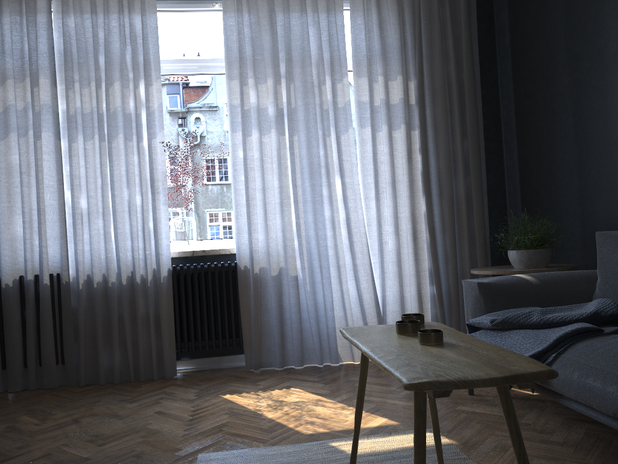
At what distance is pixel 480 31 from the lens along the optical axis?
4076mm

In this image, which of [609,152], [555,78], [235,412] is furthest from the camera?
[555,78]

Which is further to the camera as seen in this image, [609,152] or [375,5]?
[375,5]

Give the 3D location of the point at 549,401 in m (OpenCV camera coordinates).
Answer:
(1.15, 0.77, 2.57)

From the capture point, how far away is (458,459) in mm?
1956

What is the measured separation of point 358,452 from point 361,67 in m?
2.65

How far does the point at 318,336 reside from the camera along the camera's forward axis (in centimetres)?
363

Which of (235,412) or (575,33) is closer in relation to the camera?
(235,412)

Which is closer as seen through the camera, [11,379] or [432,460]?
[432,460]

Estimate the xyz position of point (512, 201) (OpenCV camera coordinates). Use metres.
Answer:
(1.52, -0.29, 4.00)

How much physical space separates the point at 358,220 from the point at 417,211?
43 cm

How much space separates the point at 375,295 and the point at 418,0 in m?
2.10

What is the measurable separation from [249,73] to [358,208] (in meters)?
1.19

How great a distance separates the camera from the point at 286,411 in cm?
267

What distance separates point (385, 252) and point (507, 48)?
1.78 metres

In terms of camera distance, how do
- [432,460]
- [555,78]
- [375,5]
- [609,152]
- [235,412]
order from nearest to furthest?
[432,460] < [235,412] < [609,152] < [555,78] < [375,5]

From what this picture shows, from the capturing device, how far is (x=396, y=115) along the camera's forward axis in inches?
148

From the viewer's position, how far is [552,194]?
3496 mm

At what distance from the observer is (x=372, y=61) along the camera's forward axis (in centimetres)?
373

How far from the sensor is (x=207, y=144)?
13.1 feet

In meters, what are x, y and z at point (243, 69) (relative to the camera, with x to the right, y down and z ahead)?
(-0.44, -1.15, 3.62)

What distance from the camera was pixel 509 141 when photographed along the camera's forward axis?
4.00 meters

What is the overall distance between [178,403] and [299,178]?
163cm
